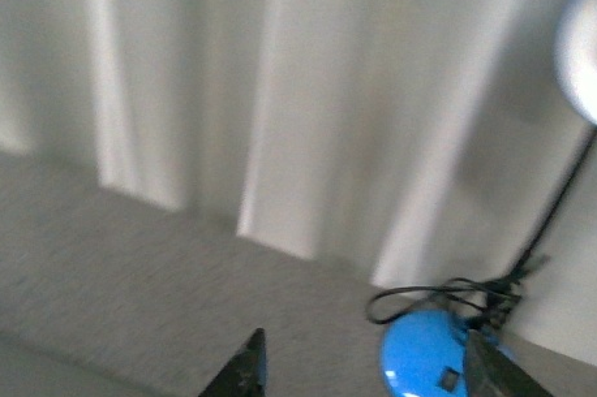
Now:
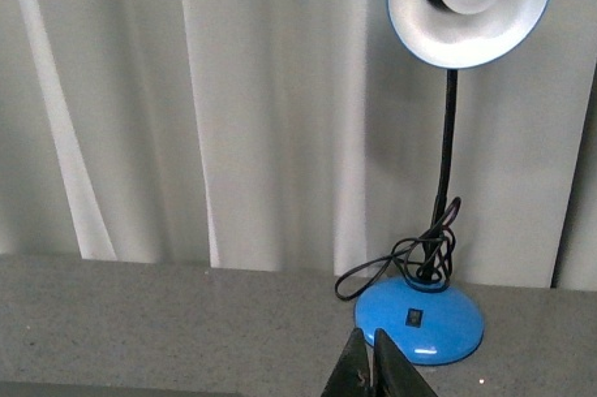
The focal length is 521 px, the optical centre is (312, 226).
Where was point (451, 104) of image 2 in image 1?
[585, 153]
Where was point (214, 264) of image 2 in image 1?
[242, 232]
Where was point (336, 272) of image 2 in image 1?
[374, 282]
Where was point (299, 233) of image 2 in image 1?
[344, 225]
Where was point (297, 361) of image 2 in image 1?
[304, 388]
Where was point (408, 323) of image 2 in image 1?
[440, 384]
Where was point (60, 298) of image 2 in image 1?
[64, 230]
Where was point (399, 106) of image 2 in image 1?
[512, 125]
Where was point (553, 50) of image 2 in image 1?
out of view
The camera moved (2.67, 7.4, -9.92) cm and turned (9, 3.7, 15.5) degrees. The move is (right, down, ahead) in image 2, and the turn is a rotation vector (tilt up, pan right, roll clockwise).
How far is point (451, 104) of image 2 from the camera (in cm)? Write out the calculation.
Match in image 1: (585, 153)
Lens distortion: small
Corrected for the turn = (585, 153) rotated by (-9, -3.7, -15.5) degrees = (522, 173)
Shift in x = 522 - 451 = 71 px
Pixels from centre = 522 - 312 = 210 px
Depth = (focal length * move right - pixels from centre * move ahead) / shift = (521 * 2.67 - 210 * (-9.92)) / 71 = (1391.07 - (-2083.2)) / 71 = 3474.27 / 71 = 48.9 cm
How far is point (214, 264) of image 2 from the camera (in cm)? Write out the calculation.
Match in image 1: (242, 232)
Lens distortion: small
Corrected for the turn = (242, 232) rotated by (-9, -3.7, -15.5) degrees = (222, 338)
Shift in y = 338 - 264 = 74 px
Pixels from centre = 338 - 226 = 112 px
Depth = (focal length * move down - pixels from centre * move ahead) / shift = (521 * 7.4 - 112 * (-9.92)) / 74 = (3855.4 - (-1111.04)) / 74 = 4966.44 / 74 = 67.1 cm
